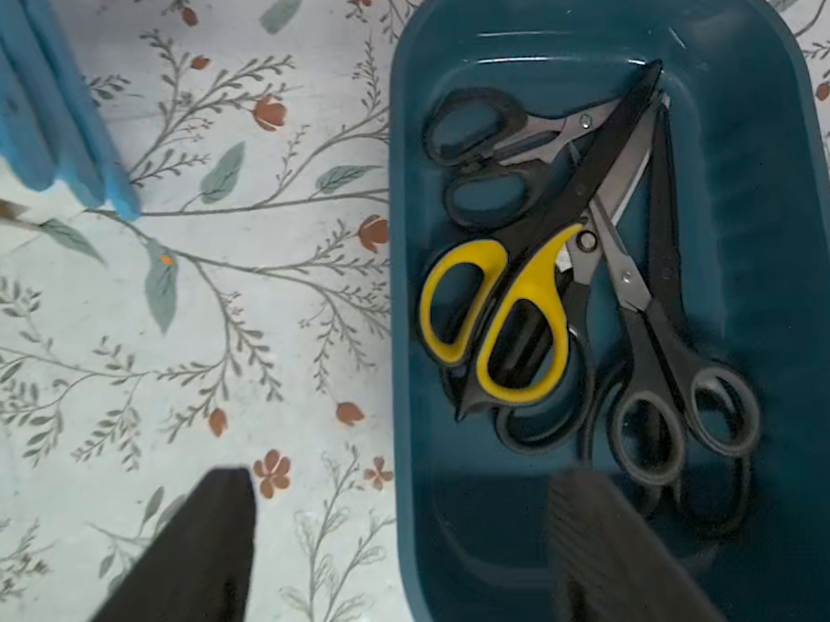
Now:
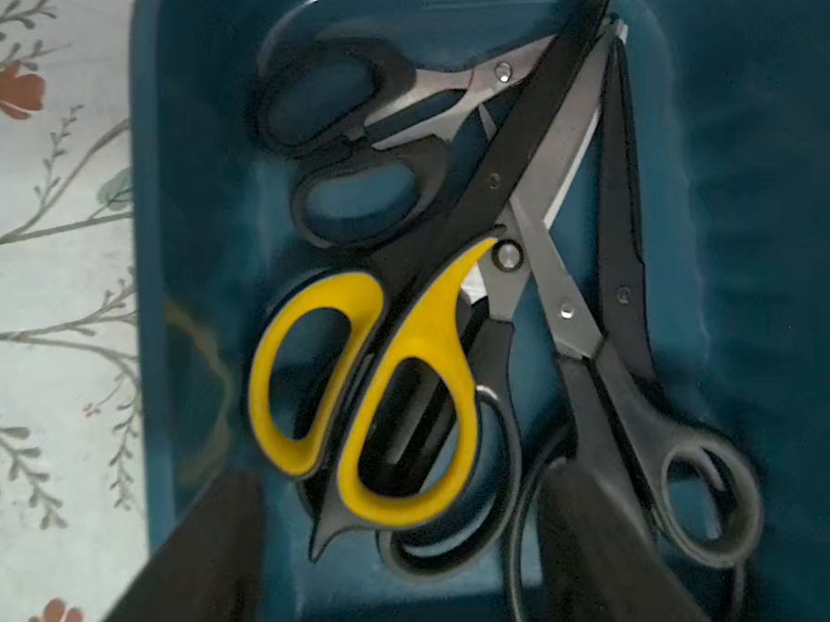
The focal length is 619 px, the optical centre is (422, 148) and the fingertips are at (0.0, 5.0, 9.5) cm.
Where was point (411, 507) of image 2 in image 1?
[523, 393]
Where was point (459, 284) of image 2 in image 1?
[555, 257]
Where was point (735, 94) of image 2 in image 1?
[740, 144]
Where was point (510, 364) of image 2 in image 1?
[587, 314]
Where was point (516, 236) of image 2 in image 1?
[593, 228]
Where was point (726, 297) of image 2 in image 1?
[736, 281]
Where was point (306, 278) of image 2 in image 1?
[456, 242]
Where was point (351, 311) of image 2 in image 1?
[484, 265]
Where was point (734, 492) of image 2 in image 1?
[741, 409]
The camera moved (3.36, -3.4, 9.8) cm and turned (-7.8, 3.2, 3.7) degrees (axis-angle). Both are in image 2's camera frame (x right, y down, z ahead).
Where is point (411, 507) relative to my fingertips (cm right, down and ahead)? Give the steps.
In image 1: (523, 393)
Lens distortion: small
With the camera's turn undone = (523, 393) rotated by (7.8, -3.2, -3.7) degrees = (496, 293)
Disparity in y = 293 - 507 = -214 px
Pixels from centre = 293 - 148 = 145 px
Depth = (focal length * move down - pixels from centre * move ahead) / disparity = (619 * (-3.4) - 145 * 9.8) / (-214) = (-2104.6 - 1421) / (-214) = -3525.6 / (-214) = 16.5 cm
Right of the camera ~ -0.3 cm
Down from the camera ~ 9.0 cm
From the fingertips = (right, down, depth) - fingertips = (-0.3, 9.0, 16.5) - (0.0, 5.0, 9.5) = (-0.3, 4.0, 7.0) cm
Would the fingertips close on that exact spot? no
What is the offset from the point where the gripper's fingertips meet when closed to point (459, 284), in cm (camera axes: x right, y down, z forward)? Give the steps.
In image 1: (555, 257)
Lens distortion: small
With the camera's turn undone = (555, 257) rotated by (7.8, -3.2, -3.7) degrees = (522, 164)
Disparity in y = 164 - 284 = -120 px
Pixels from centre = 164 - 148 = 16 px
Depth = (focal length * move down - pixels from centre * move ahead) / disparity = (619 * (-3.4) - 16 * 9.8) / (-120) = (-2104.6 - 156.8) / (-120) = -2261.4 / (-120) = 18.8 cm
Right of the camera ~ 1.1 cm
Down from the camera ~ 3.9 cm
From the fingertips = (right, down, depth) - fingertips = (1.1, 3.9, 18.8) - (0.0, 5.0, 9.5) = (1.1, -1.1, 9.3) cm
Would the fingertips close on that exact spot? no
